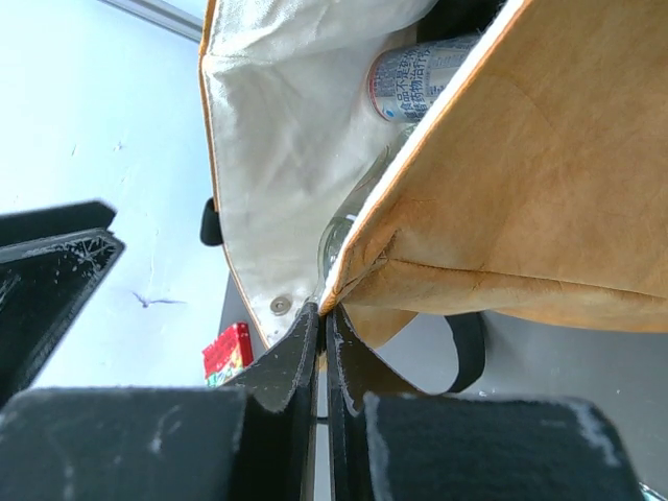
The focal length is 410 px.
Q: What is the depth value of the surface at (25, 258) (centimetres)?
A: It's 15.5 cm away.
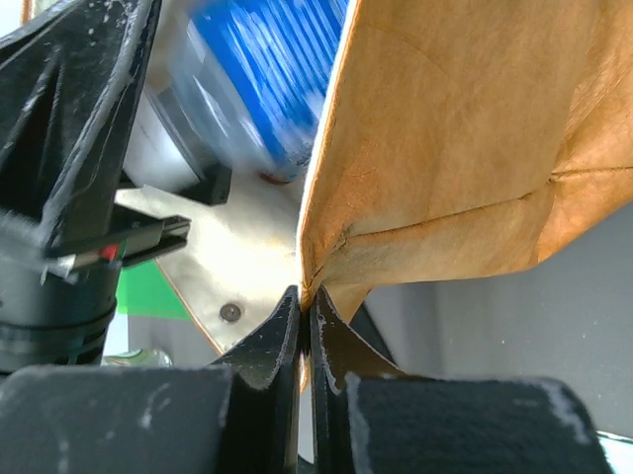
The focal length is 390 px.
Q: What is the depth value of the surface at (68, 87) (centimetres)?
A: It's 10.5 cm away.
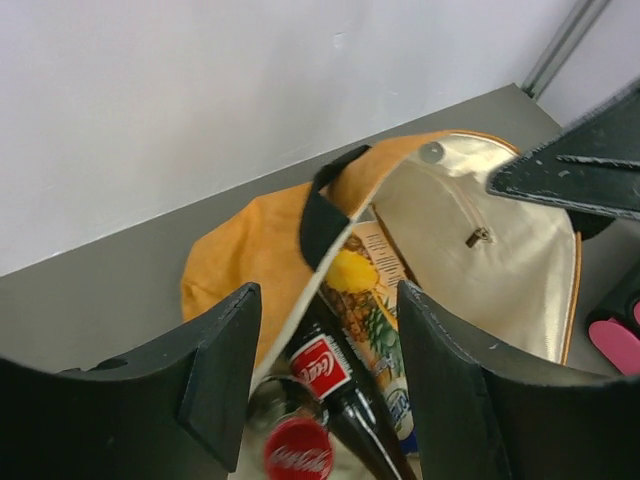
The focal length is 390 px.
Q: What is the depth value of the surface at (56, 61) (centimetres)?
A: It's 27.4 cm away.
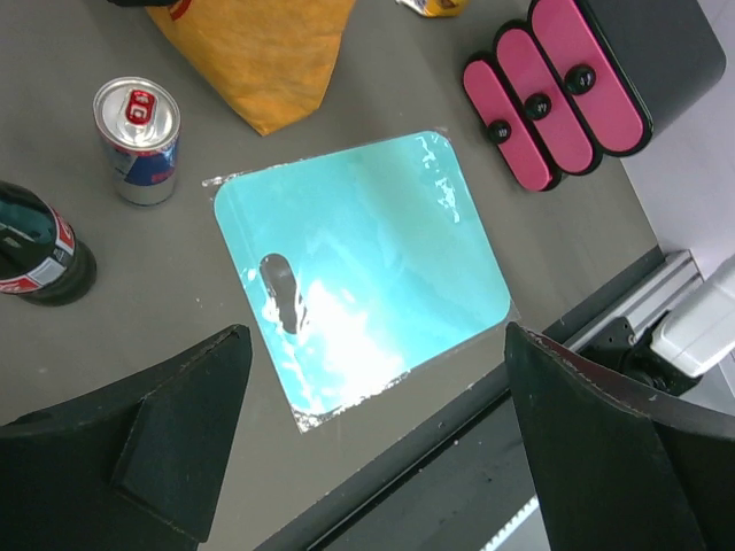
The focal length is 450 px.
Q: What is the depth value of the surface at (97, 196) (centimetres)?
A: It's 39.3 cm away.
